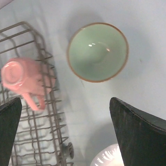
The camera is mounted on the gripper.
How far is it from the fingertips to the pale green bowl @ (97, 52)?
0.222 m.
